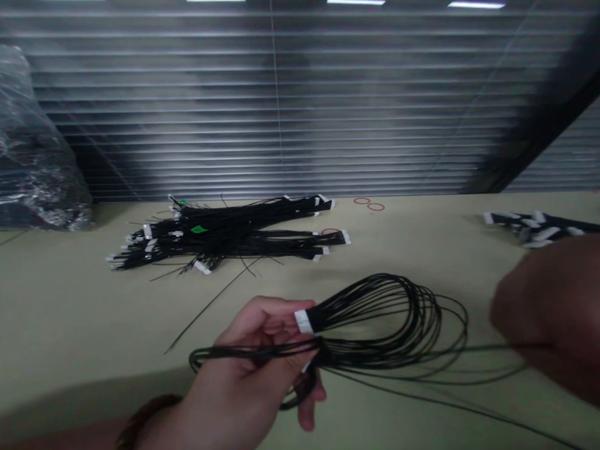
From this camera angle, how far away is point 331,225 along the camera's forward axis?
1.261 ft

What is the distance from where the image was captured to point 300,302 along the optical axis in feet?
0.485

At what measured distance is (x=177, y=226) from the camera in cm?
34.4

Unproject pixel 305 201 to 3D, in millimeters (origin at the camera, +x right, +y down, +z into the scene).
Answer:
(10, -63, 407)

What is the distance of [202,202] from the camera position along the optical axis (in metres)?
0.455

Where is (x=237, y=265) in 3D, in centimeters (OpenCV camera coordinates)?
(-8.8, 7.6, 27.5)

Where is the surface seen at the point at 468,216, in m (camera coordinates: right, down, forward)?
(0.344, -0.024, 0.423)

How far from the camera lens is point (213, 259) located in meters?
0.281

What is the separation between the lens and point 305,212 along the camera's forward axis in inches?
16.03

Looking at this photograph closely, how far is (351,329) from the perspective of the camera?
20.9 centimetres

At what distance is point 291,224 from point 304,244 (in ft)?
0.252

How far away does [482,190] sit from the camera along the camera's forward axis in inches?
20.89

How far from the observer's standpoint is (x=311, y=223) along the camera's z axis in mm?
386
